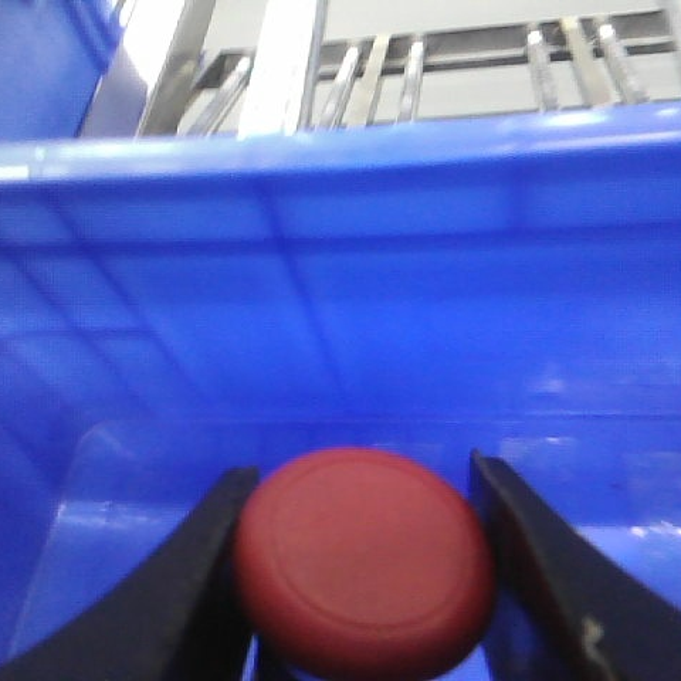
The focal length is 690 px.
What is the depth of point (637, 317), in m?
0.22
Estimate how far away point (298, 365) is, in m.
0.27
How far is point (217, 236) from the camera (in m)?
0.21
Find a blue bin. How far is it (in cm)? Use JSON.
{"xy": [563, 294], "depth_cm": 21.5}
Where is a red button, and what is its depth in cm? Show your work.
Pixel: (365, 566)
Edges: (236, 563), (491, 563)
Size in pixels = 491 - 236 = 255 px
Physical size ≈ 3.4 cm
Depth = focal length · physical size / size in pixels = 690 · 3.4 / 255 = 9.2 cm
